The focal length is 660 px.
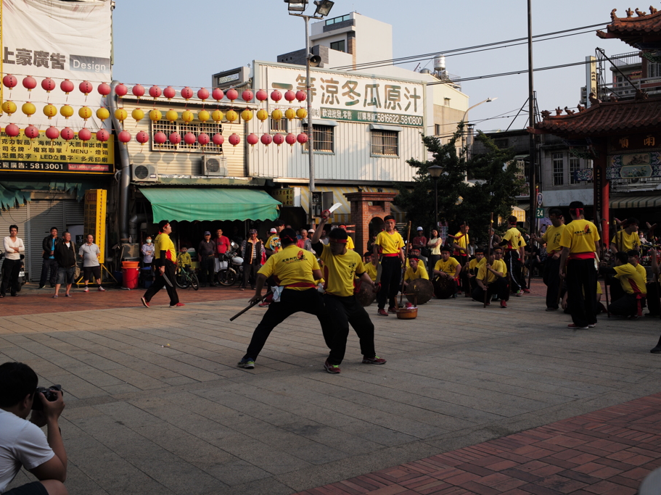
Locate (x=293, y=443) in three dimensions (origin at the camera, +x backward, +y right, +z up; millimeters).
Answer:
(-4736, -264, -1396)

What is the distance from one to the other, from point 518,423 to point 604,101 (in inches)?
512

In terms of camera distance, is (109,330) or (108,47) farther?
(108,47)

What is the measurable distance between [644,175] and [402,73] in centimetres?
2991

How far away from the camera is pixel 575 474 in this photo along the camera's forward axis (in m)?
4.03

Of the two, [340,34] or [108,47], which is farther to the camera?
[340,34]

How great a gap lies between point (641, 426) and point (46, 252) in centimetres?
1693

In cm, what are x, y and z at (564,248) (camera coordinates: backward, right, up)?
(-953, 336, -2)

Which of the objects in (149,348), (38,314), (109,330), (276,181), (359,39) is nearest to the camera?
(149,348)

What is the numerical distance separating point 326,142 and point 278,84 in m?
2.95

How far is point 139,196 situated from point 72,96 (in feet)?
12.2

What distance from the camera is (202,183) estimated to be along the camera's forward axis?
22.1 meters

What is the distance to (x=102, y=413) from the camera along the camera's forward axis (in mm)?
5551

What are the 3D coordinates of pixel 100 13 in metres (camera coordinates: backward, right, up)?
(-21.33, -7.37, 7.51)

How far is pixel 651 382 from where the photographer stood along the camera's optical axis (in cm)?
626

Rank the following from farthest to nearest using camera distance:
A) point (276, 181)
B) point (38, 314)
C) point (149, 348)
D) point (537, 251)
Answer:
1. point (276, 181)
2. point (537, 251)
3. point (38, 314)
4. point (149, 348)

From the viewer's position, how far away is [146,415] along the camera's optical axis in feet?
18.0

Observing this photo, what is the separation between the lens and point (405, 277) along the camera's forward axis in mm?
13249

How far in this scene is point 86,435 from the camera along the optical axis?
4.97 meters

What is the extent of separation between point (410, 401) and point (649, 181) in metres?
13.0

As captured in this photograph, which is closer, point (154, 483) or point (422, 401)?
point (154, 483)

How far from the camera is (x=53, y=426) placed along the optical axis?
297 centimetres

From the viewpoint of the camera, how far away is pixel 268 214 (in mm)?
21997
